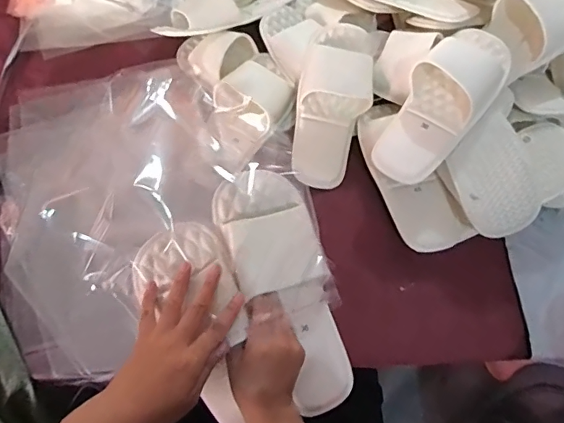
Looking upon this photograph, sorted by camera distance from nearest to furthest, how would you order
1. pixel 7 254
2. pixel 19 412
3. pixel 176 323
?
1. pixel 176 323
2. pixel 19 412
3. pixel 7 254

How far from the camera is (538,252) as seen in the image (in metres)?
0.602

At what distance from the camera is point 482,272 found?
580 millimetres

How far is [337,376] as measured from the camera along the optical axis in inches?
20.40

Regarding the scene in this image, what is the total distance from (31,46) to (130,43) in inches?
5.89

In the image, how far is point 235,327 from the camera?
443 millimetres

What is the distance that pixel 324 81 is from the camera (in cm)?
63.2

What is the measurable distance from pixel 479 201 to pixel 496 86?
0.480ft

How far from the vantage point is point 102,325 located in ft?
1.801

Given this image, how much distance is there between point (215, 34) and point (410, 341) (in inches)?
20.09

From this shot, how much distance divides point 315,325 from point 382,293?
10.8cm

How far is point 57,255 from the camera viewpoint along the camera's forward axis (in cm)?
54.8

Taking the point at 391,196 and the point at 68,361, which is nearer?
the point at 68,361

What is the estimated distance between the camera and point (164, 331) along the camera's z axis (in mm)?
434

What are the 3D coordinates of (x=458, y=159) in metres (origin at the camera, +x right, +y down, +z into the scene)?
(0.220, -0.065, 0.575)

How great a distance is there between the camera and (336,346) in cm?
52.7

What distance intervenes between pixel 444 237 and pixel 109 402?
41.8 cm

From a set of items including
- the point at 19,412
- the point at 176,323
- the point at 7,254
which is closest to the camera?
the point at 176,323

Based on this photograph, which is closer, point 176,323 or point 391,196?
point 176,323

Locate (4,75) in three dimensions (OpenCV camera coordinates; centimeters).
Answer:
(-42.0, -20.6, 69.9)

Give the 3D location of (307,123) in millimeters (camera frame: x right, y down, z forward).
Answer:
(36, -122, 642)

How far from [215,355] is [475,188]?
1.201 ft

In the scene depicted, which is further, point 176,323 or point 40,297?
point 40,297
